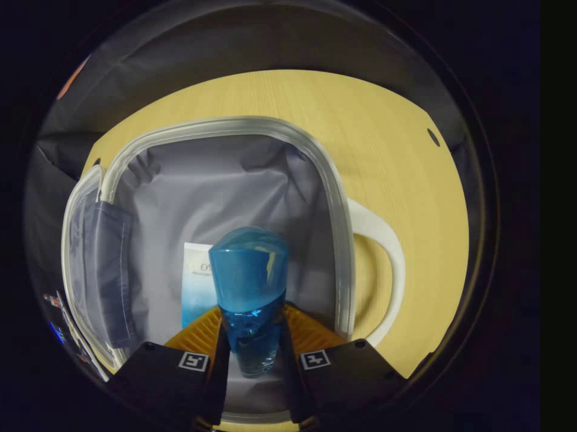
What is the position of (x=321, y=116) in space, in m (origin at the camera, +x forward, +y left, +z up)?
(0.243, -0.054, 0.158)

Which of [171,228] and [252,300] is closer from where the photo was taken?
[252,300]

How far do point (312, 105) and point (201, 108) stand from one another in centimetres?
16.0

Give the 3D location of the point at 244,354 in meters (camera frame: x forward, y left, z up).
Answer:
(0.091, 0.022, -0.098)

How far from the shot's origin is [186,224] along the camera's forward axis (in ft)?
0.578

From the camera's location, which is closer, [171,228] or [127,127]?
[171,228]

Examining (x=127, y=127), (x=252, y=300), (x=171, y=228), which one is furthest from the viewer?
(x=127, y=127)

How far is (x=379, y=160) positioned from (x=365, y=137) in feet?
0.133

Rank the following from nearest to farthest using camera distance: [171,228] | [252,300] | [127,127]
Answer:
[252,300], [171,228], [127,127]

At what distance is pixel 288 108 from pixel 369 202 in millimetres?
175

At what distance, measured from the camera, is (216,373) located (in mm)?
52

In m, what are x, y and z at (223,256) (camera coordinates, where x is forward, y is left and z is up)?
(0.085, 0.030, -0.021)

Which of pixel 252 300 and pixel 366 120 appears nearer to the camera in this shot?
pixel 252 300

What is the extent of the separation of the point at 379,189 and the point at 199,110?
272 mm

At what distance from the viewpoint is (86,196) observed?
0.207 metres

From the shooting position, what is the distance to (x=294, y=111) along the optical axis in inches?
9.46

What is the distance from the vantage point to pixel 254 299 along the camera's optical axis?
3.32 inches

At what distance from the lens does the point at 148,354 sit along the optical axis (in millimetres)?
46

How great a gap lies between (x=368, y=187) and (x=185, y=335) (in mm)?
238

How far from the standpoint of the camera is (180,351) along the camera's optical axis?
0.056m

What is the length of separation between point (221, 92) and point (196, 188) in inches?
7.85

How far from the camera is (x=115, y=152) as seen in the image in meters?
0.216

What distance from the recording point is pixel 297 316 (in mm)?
112
